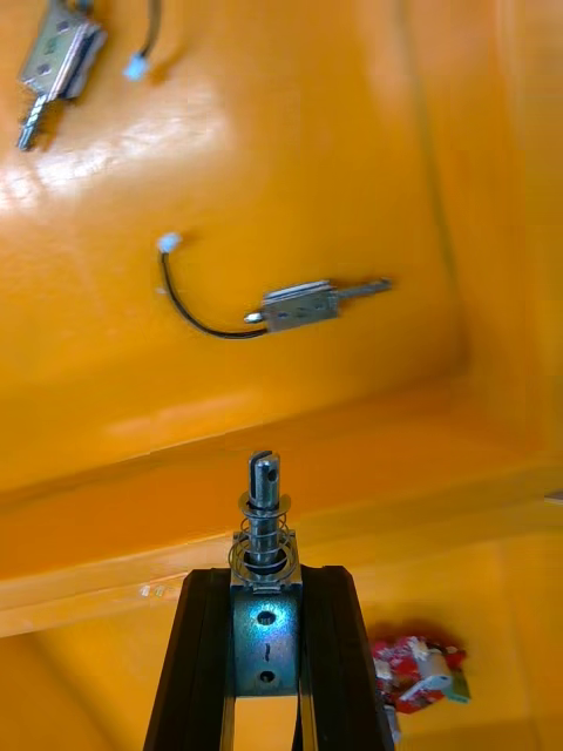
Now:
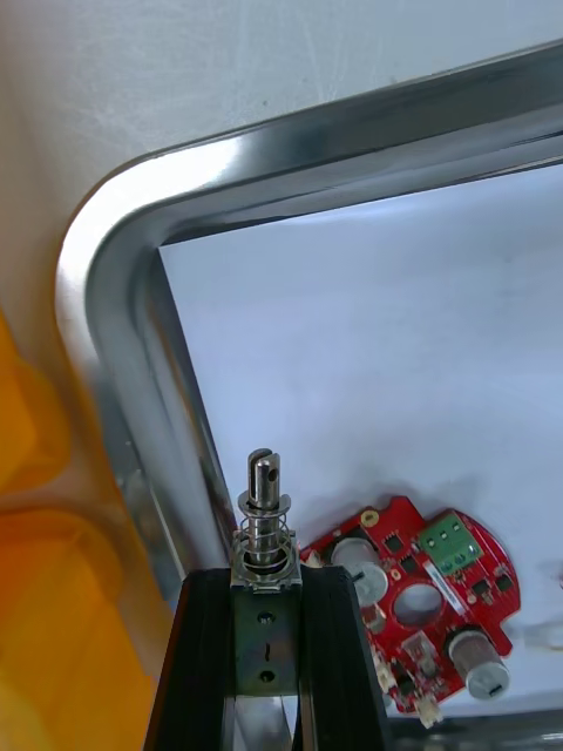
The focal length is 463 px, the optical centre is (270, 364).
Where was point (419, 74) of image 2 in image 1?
out of view
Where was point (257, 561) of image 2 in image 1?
moved
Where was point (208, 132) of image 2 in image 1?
out of view
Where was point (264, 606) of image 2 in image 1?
moved
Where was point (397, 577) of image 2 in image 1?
out of view
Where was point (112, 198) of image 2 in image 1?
out of view
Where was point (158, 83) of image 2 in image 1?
out of view
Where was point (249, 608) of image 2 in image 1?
moved
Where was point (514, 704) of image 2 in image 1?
out of view
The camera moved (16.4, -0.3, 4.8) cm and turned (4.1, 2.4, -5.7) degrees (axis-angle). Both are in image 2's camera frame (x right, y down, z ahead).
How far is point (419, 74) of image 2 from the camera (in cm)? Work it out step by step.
Match in image 1: out of view, so can't triangulate
Depth ≈ 12.4 cm
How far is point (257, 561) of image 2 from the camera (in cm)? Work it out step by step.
Match in image 1: it moved, so can't triangulate
Depth ≈ 9.6 cm
